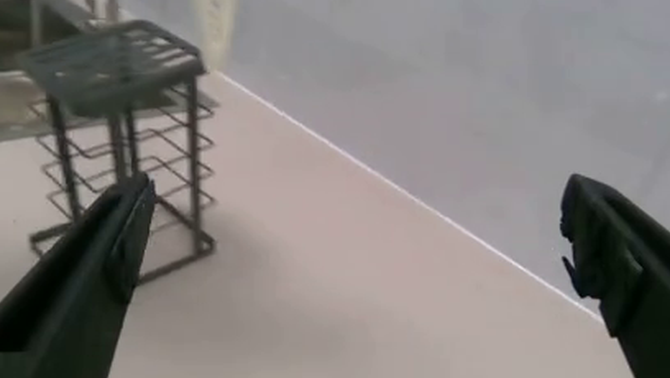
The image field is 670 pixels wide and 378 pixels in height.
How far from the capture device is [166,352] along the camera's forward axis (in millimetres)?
404

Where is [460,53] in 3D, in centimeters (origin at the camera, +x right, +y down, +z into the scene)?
(14.8, -16.0, 64.5)

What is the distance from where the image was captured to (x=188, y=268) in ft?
1.583

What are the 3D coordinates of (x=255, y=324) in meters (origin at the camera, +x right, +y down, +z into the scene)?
(-0.066, 0.112, 0.440)

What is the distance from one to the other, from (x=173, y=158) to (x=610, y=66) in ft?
1.561

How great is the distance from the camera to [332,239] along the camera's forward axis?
1.804 feet

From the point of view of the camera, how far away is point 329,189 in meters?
0.627

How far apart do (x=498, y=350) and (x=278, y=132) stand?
16.10 inches

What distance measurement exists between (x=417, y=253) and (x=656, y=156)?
245 mm

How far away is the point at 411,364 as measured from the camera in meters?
0.429

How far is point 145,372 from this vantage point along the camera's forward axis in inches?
15.24

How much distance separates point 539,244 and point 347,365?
0.968 feet

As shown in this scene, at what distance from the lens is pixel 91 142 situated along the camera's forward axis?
648mm

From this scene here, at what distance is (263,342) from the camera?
42.6 cm

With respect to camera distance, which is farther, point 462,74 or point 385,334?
point 462,74
